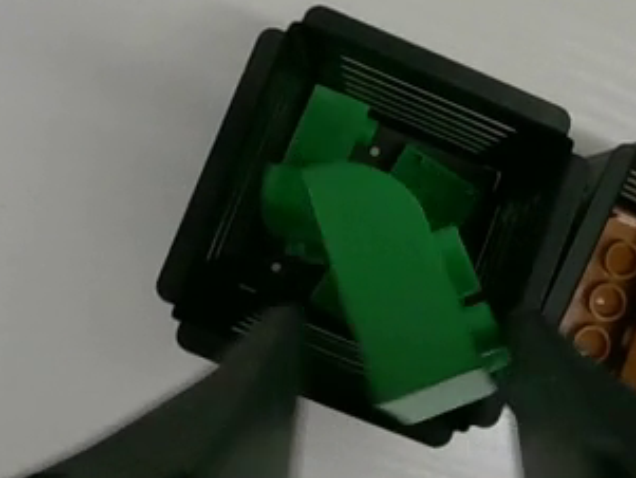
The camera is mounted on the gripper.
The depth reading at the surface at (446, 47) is 301 millimeters.
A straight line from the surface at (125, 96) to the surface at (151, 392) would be 106 millimeters long.
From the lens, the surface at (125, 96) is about 306 millimeters away.
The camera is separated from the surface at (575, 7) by 298 millimeters.
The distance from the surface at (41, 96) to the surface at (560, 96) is 188 millimeters.
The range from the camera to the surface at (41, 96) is 307 millimeters.
